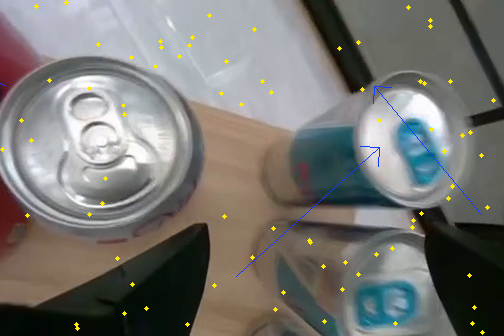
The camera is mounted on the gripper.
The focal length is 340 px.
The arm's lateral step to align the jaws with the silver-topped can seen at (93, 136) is 7.1cm to the left.
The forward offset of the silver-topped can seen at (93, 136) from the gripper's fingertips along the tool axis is 0.9cm.
